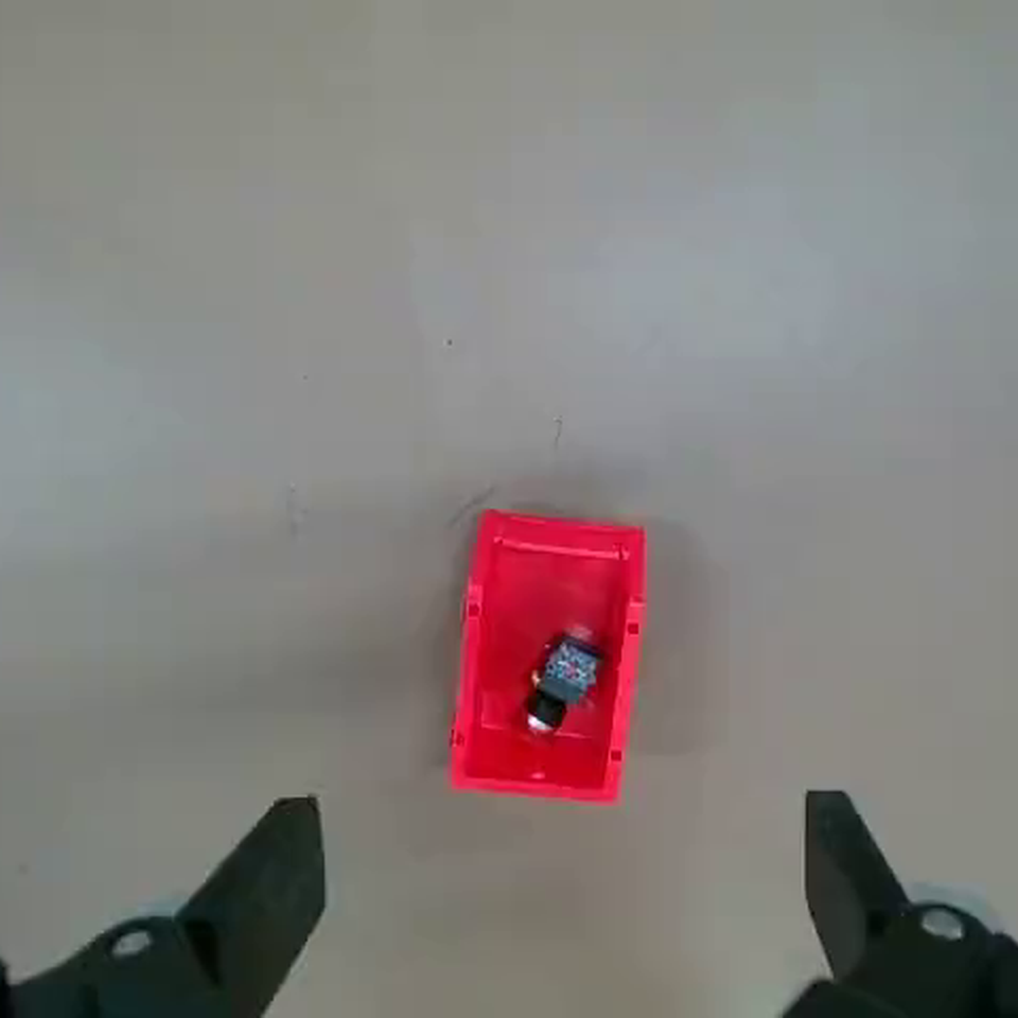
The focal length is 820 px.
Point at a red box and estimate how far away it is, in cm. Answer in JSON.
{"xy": [550, 577], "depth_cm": 58.3}
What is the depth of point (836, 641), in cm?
61.3
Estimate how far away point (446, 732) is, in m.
0.619
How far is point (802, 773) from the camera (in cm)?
62.8
